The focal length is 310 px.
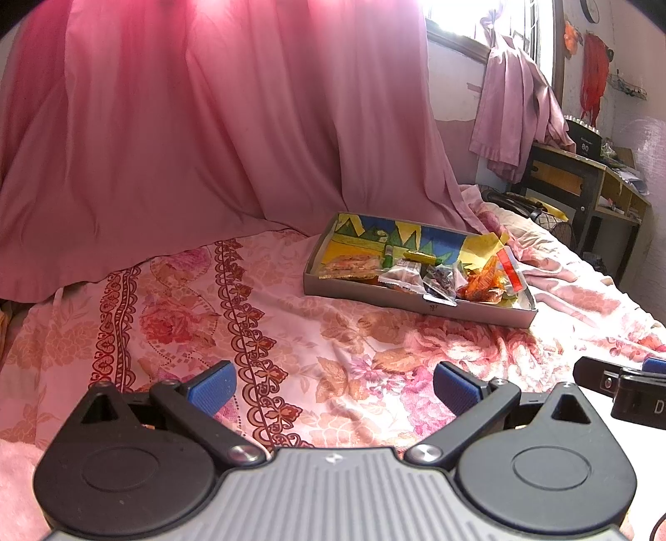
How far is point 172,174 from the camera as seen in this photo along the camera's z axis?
0.521 m

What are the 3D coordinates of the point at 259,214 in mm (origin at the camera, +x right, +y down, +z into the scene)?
(-161, -157, 631)

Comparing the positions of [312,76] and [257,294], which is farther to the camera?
[312,76]

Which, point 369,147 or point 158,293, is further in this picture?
point 369,147

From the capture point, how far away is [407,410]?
10.93 inches

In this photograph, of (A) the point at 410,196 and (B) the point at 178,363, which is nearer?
(B) the point at 178,363

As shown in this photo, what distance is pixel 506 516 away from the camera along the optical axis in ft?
0.121

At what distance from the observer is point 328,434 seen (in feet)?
0.817

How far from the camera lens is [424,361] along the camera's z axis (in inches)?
13.29

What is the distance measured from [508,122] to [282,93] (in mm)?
702

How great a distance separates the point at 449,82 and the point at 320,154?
48.6 centimetres

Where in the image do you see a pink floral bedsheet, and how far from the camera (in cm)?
(291, 333), 35.7 cm

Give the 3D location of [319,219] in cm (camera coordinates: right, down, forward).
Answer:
(-3.4, -15.1, 66.5)

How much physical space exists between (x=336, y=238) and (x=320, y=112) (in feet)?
0.950

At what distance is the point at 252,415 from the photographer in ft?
0.843

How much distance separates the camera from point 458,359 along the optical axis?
0.350 metres

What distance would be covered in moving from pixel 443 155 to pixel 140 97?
2.271 feet

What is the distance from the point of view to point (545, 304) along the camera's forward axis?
1.525 feet
